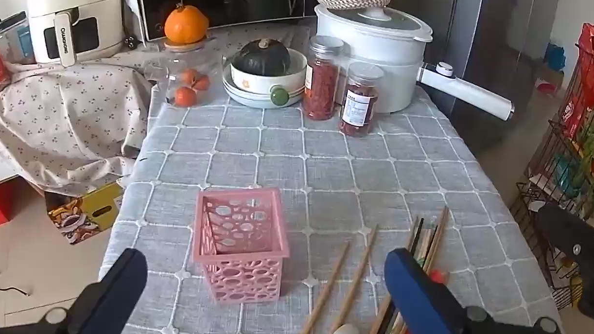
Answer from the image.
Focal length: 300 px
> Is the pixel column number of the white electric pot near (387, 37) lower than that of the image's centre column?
no
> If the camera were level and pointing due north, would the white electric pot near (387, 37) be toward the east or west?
east
